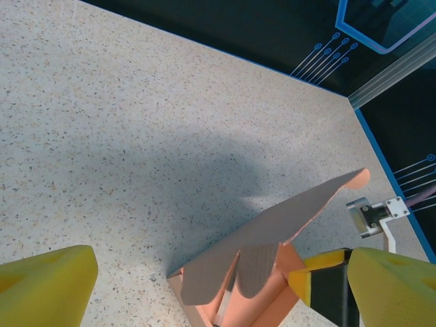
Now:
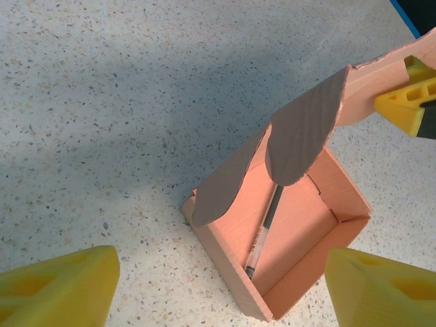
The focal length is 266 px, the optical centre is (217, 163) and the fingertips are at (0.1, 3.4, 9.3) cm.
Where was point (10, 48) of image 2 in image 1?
[54, 121]
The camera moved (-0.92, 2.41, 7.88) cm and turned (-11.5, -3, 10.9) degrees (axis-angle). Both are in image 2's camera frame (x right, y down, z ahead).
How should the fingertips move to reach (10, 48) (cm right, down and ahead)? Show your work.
In image 1: (54, 121)
Lens distortion: small
With the camera's turn undone = (54, 121) rotated by (11.5, 3, -10.9) degrees = (56, 98)
Disparity in y = 98 - 48 = 50 px
Pixels from centre = 98 - 163 = -65 px
Depth = (focal length · move down - pixels from centre · move ahead) / disparity = (266 · 2.41 - (-65) · 7.88) / 50 = (641.06 - (-512.2)) / 50 = 1153.26 / 50 = 23.1 cm
Right of the camera ≈ -18.3 cm
Down from the camera ≈ -10.1 cm
From the fingertips = (right, down, depth) - fingertips = (-18.3, -10.1, 23.1) - (0.1, 3.4, 9.3) = (-18.4, -13.5, 13.8) cm
Between the fingers? no
